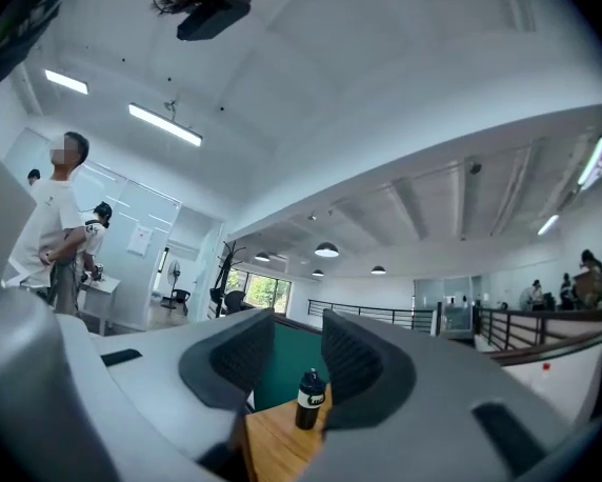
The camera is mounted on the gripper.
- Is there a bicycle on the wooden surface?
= No, there is no bicycle on the wooden surface.
- Distance, the green partition at pixel (285, 363) to pixel (362, 312)? Measure in feet.
= 17.8
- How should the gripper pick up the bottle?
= Close the jaws gently around the middle of its body and keep it upright while lifting.
- Tell me the distance from the camera to pixel (247, 182). Measure in feet.
= 10.5
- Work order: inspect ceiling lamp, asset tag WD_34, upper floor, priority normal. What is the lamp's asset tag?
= The lamp's asset tag is WD_34.
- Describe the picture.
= A wide-angle view past two dark gripper jaws shows a black bottle with a white band on a wooden surface, in a bright white room with railings, hanging lamps and several people.
